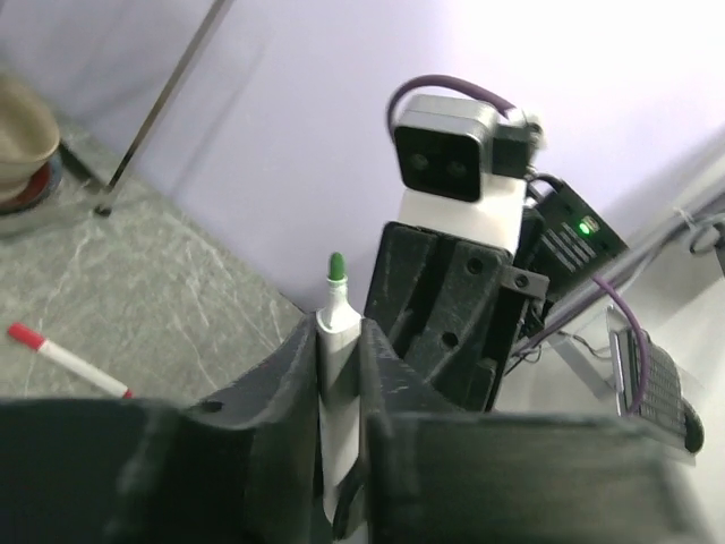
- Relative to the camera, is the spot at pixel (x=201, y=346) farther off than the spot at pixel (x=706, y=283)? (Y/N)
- N
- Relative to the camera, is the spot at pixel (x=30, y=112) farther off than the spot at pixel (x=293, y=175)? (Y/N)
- N
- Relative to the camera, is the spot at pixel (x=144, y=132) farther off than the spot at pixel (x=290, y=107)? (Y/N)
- N
